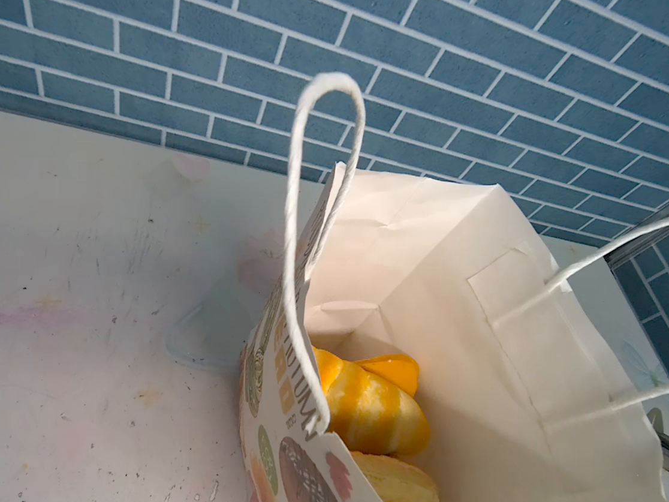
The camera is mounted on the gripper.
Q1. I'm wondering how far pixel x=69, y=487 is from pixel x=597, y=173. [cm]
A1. 85.5 cm.

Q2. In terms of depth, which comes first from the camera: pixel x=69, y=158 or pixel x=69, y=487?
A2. Pixel x=69, y=487.

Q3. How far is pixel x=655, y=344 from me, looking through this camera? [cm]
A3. 85.0 cm.

